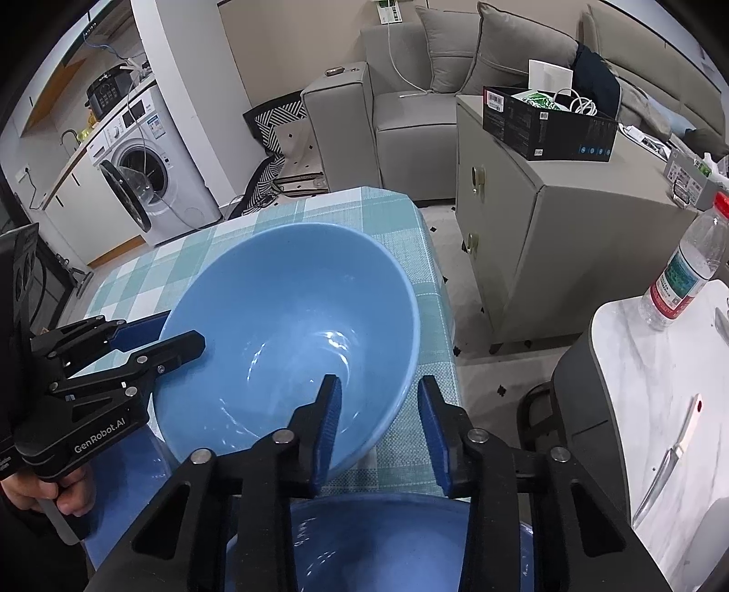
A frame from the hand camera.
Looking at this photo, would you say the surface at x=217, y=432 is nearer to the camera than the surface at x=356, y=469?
yes
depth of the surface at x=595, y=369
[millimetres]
Roughly 261 mm.
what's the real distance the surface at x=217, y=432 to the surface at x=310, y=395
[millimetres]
Roughly 69 mm in a straight line.
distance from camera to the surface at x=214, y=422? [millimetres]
I'd estimate 148 mm.
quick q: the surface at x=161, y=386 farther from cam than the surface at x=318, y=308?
no
